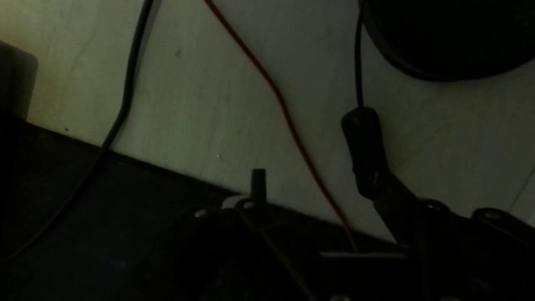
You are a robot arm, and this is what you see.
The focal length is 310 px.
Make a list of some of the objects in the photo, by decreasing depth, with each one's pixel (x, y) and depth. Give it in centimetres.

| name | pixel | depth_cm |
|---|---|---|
| black cable | [357, 47] | 17.9 |
| black inline cord switch | [361, 126] | 17.8 |
| black round lamp base | [444, 40] | 16.1 |

